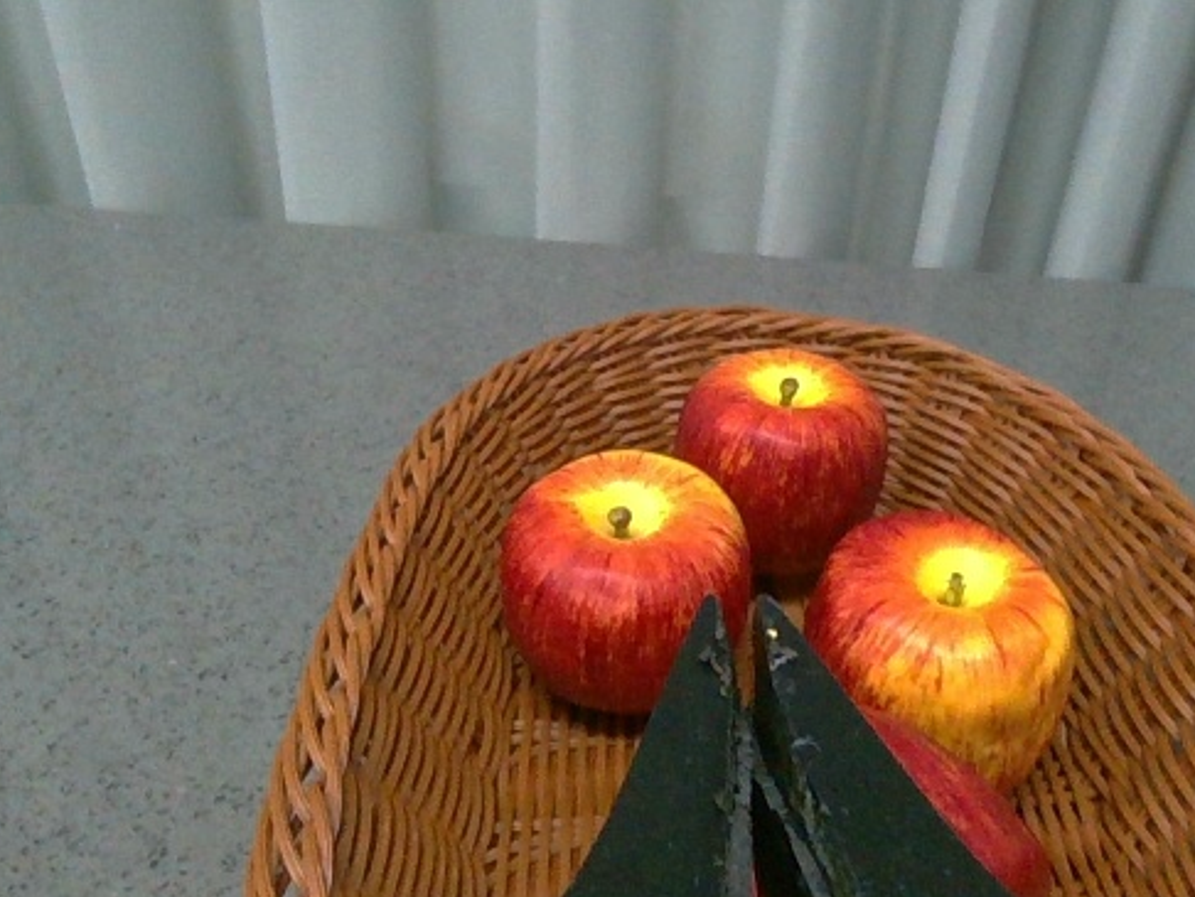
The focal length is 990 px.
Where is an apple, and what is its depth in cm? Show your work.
Position in the image: (615, 544)
Endpoints: (522, 656), (717, 487)
Size in pixels = sqrt((717 - 522)^2 + (656 - 487)^2) = 258 px
Physical size: about 7.0 cm
Depth = focal length * physical size / size in pixels = 990 * 7.0 / 258 = 26.9 cm
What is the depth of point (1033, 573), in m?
0.248
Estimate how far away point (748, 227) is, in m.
0.640
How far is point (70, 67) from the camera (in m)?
0.592
